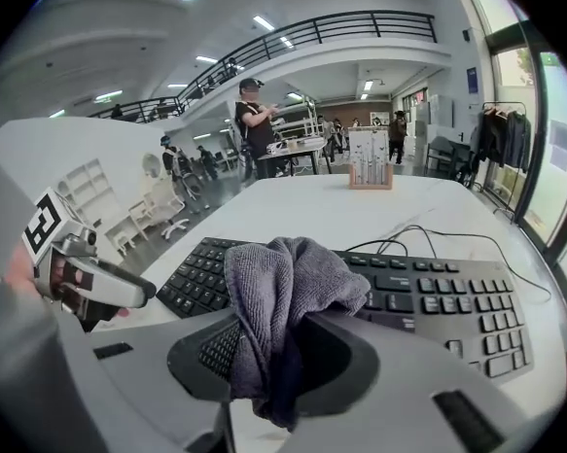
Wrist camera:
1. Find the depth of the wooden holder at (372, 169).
Around 30.2 centimetres.
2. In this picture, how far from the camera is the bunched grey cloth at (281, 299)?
Around 7.2 centimetres.
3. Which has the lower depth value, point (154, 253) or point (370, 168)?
Point (370, 168).
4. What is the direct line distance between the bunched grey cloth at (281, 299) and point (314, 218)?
Around 20.3 centimetres.
